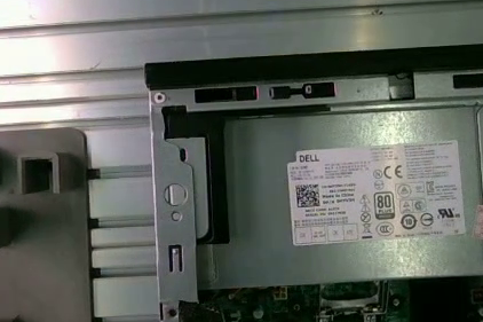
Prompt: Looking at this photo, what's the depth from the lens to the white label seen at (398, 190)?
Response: 20.2 centimetres

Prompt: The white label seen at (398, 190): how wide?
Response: 4.1 centimetres

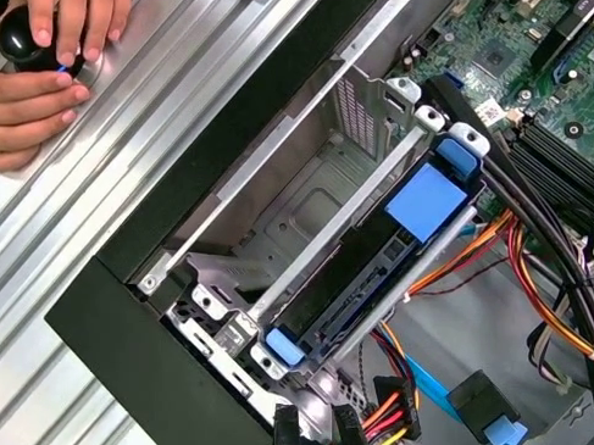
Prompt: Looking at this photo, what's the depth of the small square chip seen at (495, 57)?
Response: 33.1 centimetres

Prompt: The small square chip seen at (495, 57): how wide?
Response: 2.2 centimetres

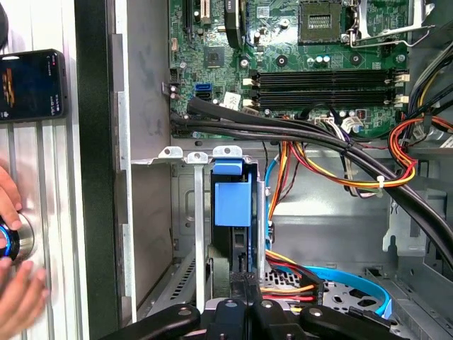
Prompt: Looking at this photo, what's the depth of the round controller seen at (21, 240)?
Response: 35.5 centimetres

